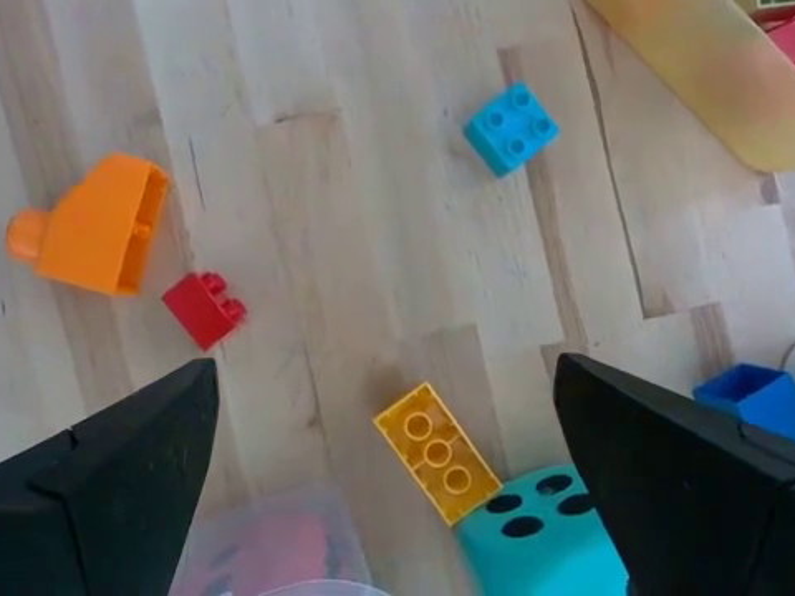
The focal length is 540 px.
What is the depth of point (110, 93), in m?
0.274
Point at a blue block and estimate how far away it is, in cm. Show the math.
Position in the image: (512, 128)
Opposite edges: (479, 154), (541, 104)
Size in the image = sqrt((541 - 479)**2 + (154 - 104)**2) = 80 px
Physical size ~ 3.7 cm
Depth = focal length * physical size / size in the image = 540 * 3.7 / 80 = 25.0 cm
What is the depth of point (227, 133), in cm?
27.7
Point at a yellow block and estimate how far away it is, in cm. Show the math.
Position in the image: (438, 446)
Opposite edges: (399, 400), (478, 508)
Size in the image = sqrt((478 - 399)**2 + (508 - 400)**2) = 134 px
Physical size ~ 6.5 cm
Depth = focal length * physical size / size in the image = 540 * 6.5 / 134 = 26.2 cm
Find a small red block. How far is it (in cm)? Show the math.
Position in the image: (202, 310)
Opposite edges: (184, 278), (228, 334)
Size in the image = sqrt((228 - 184)**2 + (334 - 278)**2) = 71 px
Physical size ~ 3.2 cm
Depth = focal length * physical size / size in the image = 540 * 3.2 / 71 = 24.3 cm
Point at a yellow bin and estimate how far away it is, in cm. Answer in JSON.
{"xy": [724, 75], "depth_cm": 24.9}
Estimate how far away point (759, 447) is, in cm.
6.7
